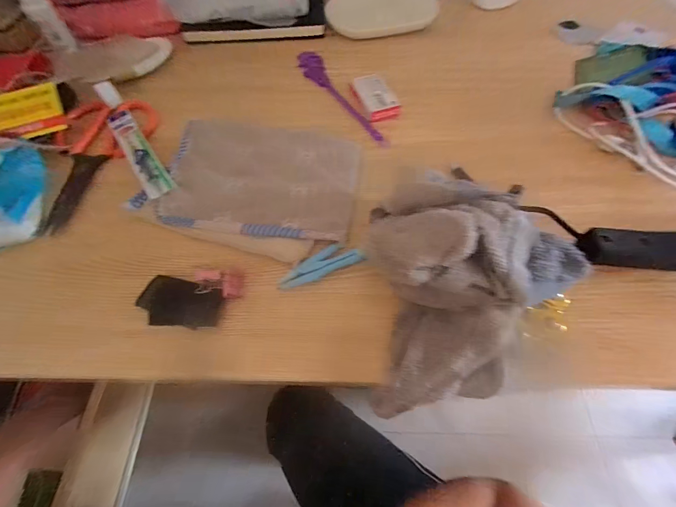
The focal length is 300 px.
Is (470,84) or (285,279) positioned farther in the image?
(470,84)

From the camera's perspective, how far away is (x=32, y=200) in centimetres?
28.8

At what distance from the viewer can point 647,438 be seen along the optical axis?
0.797 m

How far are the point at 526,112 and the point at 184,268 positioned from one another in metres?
0.410

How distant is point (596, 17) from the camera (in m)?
0.437

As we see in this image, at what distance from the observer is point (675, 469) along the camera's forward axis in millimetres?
764

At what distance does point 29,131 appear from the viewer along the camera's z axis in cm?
32.0

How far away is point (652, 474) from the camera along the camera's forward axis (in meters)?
0.769

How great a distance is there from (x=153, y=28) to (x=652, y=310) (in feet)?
2.130

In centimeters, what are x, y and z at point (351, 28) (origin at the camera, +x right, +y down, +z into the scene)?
(2.0, -33.3, 44.6)

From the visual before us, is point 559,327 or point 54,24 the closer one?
point 559,327

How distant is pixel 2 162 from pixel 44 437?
0.304 metres

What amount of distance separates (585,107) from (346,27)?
1.094ft

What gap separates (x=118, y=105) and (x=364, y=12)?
0.364m

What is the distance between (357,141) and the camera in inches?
12.83

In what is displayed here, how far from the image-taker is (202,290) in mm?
244

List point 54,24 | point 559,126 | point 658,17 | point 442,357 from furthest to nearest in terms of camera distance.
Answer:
point 658,17 > point 54,24 > point 559,126 > point 442,357

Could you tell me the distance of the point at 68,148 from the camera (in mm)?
338

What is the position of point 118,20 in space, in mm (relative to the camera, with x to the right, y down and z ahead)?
(-299, -317, 409)

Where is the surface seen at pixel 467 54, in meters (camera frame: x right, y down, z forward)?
(0.186, -0.285, 0.430)

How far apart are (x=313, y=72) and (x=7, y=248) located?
1.234 feet

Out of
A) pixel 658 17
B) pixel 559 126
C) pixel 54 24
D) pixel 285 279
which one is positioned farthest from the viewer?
pixel 658 17
